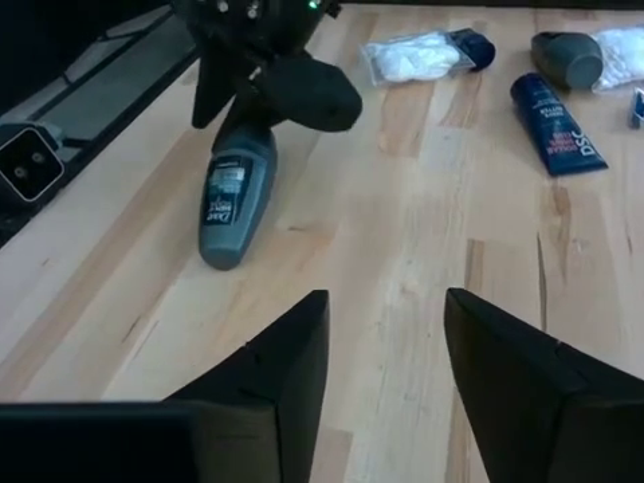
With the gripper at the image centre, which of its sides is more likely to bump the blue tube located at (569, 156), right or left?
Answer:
right
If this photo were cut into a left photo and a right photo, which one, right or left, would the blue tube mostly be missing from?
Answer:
left
